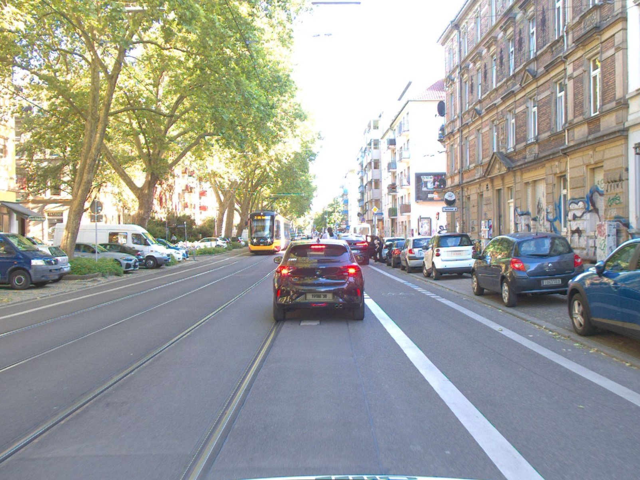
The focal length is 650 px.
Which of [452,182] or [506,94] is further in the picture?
[452,182]

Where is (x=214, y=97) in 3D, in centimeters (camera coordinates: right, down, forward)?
(-500, -645, 3069)

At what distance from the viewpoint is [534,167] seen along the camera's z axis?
1192 inches

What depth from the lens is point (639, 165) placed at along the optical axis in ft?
66.9

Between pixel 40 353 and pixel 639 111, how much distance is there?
60.8ft

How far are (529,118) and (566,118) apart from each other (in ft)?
13.8

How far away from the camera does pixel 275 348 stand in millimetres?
8921

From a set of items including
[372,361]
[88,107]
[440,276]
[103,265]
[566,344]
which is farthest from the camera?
[88,107]

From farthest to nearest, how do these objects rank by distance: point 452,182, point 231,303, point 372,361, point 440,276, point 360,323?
point 452,182 > point 440,276 > point 231,303 > point 360,323 > point 372,361

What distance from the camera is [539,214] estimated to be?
99.6 ft

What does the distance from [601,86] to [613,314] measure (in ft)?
52.4

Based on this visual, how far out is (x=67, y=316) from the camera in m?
13.3

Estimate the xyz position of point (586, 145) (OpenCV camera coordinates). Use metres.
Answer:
(9.90, -3.33, 23.80)

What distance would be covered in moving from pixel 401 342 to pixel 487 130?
30.4 meters

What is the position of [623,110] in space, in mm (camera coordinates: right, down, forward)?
(10011, -4078, 21121)

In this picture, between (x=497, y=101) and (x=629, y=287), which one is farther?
(x=497, y=101)

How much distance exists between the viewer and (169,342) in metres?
9.73

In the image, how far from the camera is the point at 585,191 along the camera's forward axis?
79.1ft

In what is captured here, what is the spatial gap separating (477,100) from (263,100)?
45.2 ft

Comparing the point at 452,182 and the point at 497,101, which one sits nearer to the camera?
the point at 497,101

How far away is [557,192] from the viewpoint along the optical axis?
2742cm

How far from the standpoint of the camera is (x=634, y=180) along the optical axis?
2054cm

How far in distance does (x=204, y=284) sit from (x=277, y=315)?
1013 centimetres
